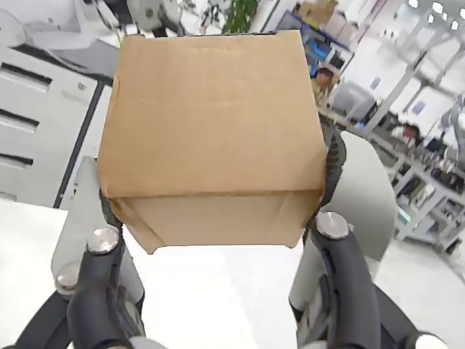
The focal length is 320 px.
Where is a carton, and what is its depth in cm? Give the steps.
Pixel: (208, 119)
Edges: (100, 147), (323, 138)
Span in pixels = √((323 - 100)² + (147 - 138)²) = 223 px
Actual span ≈ 7.3 cm
Distance from the camera = focal length × actual span / span in pixels = 320 × 7.3 / 223 = 10.5 cm
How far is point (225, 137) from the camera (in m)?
0.10
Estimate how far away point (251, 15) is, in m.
5.16
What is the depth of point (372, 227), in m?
0.09
